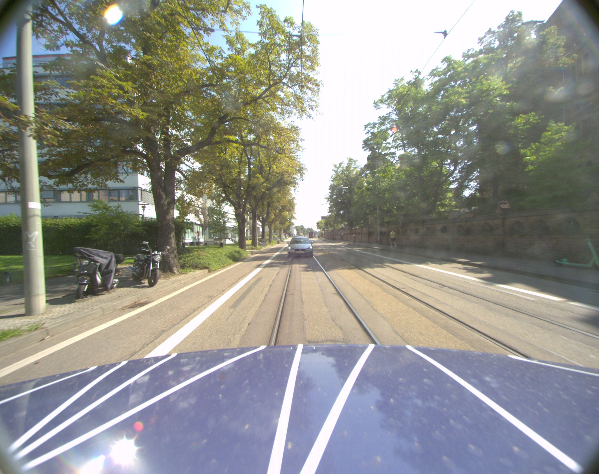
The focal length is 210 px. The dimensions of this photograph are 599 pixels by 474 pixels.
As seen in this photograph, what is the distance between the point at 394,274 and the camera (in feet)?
28.0

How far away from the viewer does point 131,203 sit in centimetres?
2298

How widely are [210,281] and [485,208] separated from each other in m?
23.8

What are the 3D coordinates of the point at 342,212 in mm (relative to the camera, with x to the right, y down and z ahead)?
(11563, -7315, 57641)

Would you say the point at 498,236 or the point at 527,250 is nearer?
the point at 527,250

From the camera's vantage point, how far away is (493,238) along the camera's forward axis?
11.5 meters

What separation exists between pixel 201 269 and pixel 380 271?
8349 mm

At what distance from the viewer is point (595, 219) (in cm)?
742

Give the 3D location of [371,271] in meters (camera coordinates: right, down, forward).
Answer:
(3.11, 1.42, 9.24)

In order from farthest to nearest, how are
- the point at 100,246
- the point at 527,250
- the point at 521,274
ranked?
1. the point at 100,246
2. the point at 527,250
3. the point at 521,274

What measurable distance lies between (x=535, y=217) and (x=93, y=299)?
16878 millimetres

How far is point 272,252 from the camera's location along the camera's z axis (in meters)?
21.5

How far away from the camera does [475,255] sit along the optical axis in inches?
495

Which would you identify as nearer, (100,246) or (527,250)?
(527,250)

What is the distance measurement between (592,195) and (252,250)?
78.8 ft

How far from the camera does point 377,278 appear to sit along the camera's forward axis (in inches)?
314

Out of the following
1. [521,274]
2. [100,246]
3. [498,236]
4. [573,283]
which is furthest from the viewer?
[100,246]

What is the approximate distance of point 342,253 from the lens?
59.5 ft

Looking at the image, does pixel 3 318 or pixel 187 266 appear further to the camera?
pixel 187 266

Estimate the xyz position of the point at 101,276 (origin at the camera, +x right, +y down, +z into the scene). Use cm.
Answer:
(-546, 101, 577)

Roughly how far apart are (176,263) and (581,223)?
15.9 meters

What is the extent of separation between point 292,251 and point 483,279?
9482 mm

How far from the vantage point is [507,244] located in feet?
34.9
